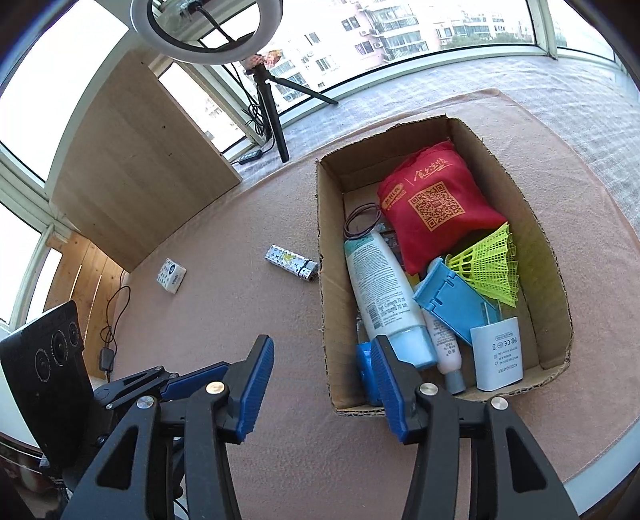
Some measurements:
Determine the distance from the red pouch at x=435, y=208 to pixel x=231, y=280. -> Close to 29.0 cm.
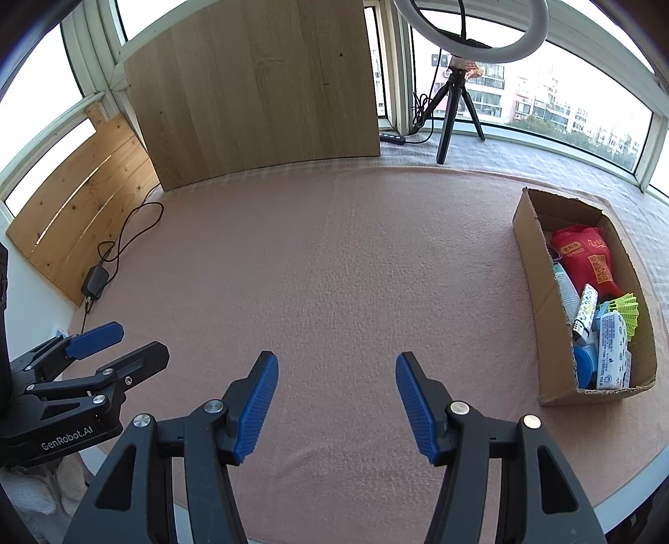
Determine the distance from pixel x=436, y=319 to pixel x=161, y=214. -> Close to 58.3 cm.
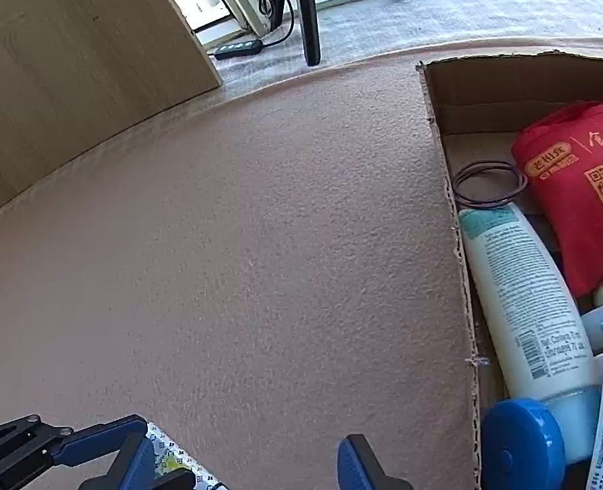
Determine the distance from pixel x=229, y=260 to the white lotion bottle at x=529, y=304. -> Close to 20.1 cm.
